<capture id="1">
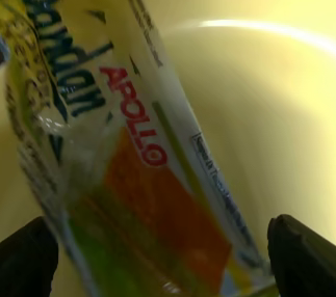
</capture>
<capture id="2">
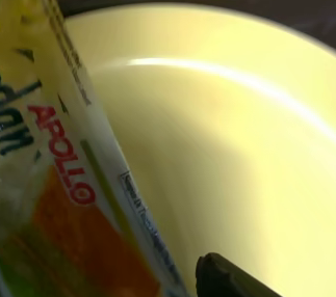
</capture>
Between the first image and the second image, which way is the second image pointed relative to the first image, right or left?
Right

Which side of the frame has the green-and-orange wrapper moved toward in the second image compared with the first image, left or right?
Left

